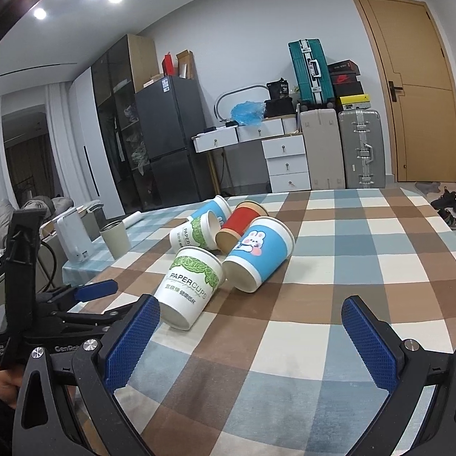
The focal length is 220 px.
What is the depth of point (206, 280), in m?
0.244
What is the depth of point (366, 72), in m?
1.510
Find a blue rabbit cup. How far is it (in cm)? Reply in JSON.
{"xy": [260, 252], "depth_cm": 26.2}
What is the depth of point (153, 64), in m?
1.957
